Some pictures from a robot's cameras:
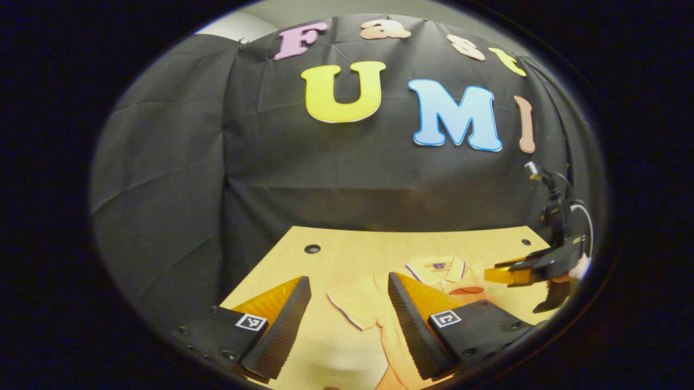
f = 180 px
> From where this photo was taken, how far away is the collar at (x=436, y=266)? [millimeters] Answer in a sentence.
The collar at (x=436, y=266) sits about 427 mm away.
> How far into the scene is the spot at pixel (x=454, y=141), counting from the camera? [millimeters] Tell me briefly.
Looks like 538 mm.
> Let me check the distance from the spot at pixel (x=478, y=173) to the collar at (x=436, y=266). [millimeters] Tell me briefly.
About 447 mm, straight-line.
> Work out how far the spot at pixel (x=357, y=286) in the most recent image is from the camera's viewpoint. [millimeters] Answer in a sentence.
The camera is 387 mm from the spot at pixel (x=357, y=286) in the most recent image.
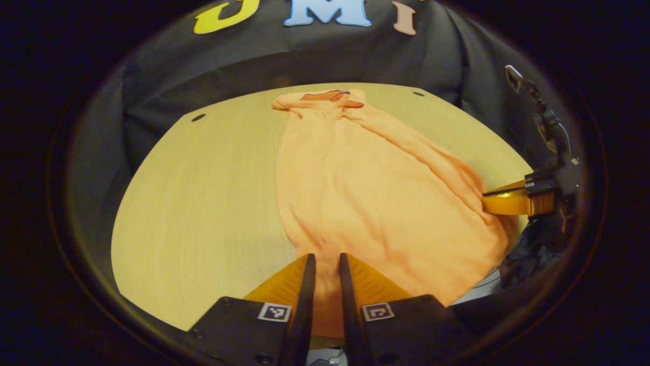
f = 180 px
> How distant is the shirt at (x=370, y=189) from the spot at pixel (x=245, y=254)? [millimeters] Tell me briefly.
Estimated: 165 mm.
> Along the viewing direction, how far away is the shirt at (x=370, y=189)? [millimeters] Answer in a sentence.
Its depth is about 205 mm.
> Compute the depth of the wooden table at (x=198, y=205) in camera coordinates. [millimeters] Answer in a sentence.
The camera is 190 mm from the wooden table at (x=198, y=205).
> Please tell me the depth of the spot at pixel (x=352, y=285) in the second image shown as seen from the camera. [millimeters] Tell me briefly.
89 mm.
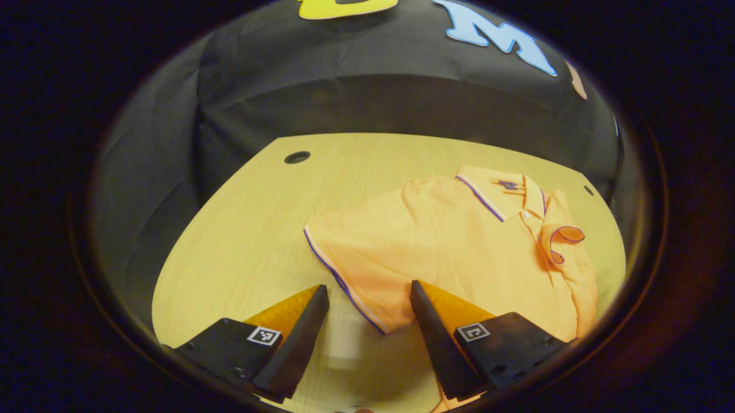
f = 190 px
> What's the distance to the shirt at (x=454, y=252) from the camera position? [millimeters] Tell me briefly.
Depth: 168 mm.
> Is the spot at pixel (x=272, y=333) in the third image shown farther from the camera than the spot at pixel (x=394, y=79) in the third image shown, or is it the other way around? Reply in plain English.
The spot at pixel (x=394, y=79) in the third image shown, by depth.
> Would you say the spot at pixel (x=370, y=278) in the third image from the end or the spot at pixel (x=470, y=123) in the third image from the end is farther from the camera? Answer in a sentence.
The spot at pixel (x=470, y=123) in the third image from the end sits farther back.
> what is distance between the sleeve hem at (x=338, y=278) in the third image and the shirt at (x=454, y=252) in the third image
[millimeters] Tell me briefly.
About 116 mm.
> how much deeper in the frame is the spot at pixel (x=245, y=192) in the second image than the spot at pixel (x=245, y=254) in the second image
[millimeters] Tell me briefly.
By about 59 mm.
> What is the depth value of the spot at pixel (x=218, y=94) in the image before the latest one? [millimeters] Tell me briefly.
Close to 532 mm.
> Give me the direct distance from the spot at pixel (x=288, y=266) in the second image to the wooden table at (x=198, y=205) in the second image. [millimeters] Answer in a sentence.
They're about 171 mm apart.
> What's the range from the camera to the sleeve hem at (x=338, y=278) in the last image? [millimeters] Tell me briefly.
Somewhere near 147 mm.
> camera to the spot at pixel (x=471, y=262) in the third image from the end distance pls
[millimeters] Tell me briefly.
Roughly 411 mm from the viewpoint.
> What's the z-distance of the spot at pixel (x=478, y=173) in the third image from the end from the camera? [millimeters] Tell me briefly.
Depth: 541 mm.
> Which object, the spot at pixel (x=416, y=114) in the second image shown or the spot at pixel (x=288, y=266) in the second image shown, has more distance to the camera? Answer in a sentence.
The spot at pixel (x=416, y=114) in the second image shown is the more distant one.
